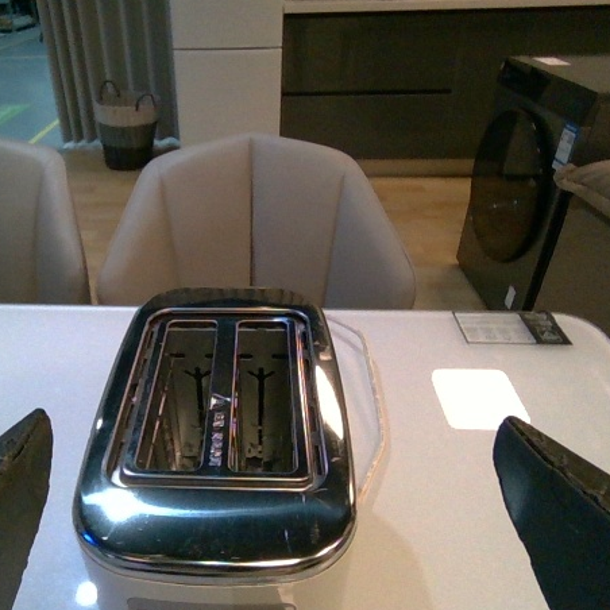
> left or right of the gripper, the toaster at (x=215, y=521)?
Easy: left.
> How far to go forward till I'm level with the toaster in m?
0.101 meters in the pointing direction.
> In the end effector frame, what up/down move lines me up with the toaster in m?
I'd say 0.153 meters down.
